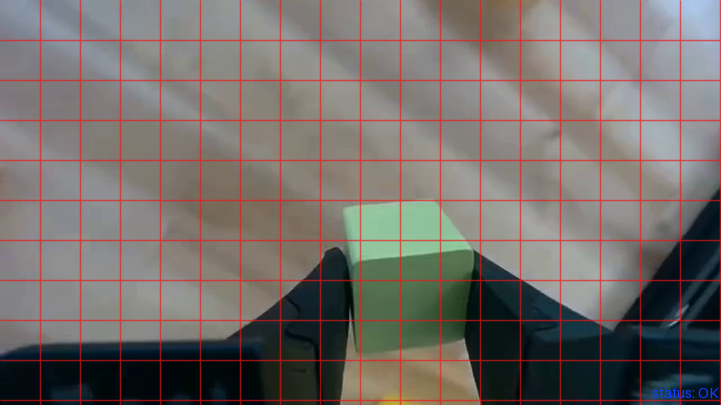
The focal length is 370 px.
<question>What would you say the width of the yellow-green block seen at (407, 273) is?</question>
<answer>3.0 centimetres</answer>
